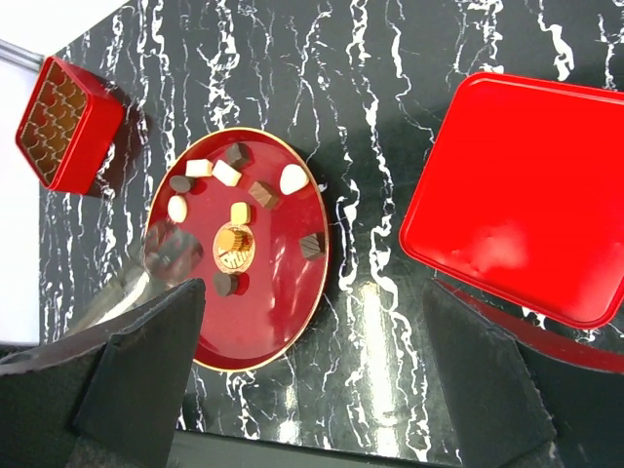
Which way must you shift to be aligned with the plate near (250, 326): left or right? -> left
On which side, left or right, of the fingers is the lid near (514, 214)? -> right
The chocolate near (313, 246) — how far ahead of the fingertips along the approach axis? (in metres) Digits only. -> 0.182
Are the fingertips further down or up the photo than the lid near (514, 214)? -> down
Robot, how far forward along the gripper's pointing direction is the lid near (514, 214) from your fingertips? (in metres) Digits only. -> 0.152
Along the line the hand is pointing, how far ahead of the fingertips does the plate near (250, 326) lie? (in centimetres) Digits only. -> 14.1
